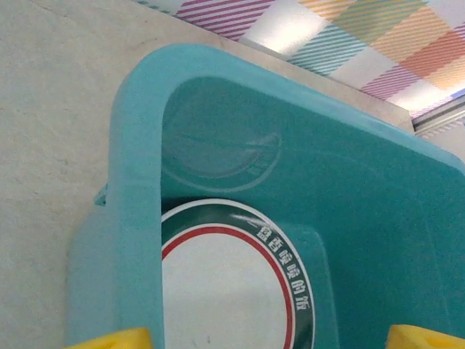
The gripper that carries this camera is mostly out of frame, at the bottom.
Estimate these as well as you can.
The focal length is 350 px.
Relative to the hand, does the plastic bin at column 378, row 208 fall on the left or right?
Right.
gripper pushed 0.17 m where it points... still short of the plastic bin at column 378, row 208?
Yep.
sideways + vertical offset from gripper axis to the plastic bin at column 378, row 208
0.117 m to the right; 0.081 m down.
